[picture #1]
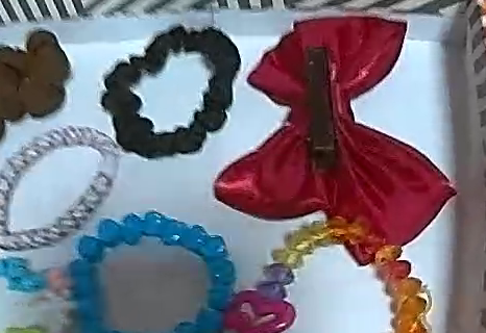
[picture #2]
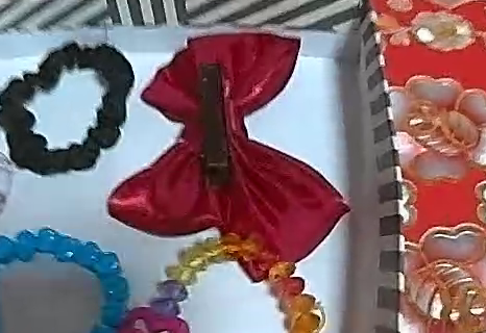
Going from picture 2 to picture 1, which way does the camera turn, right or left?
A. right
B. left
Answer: B.
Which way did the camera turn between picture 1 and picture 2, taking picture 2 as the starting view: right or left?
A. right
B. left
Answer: B.
